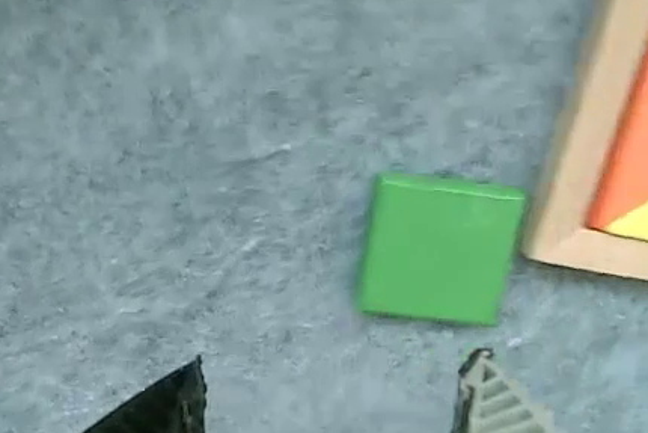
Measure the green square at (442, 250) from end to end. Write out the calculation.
Real size ≈ 3.5 cm
Edges: (368, 238), (510, 262)
Apparent size = √((510 − 368)² + (262 − 238)²) = 144 px
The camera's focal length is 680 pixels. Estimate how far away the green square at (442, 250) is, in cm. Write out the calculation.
Depth = focal length × real size ÷ apparent size = 680 × 3.5 ÷ 144 = 16.5 cm
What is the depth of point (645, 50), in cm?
14.8
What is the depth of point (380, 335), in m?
0.19
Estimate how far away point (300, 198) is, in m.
0.17
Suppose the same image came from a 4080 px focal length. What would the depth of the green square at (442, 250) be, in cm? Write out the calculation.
Depth = focal length × real size ÷ apparent size = 4080 × 3.5 ÷ 144 = 99.2 cm
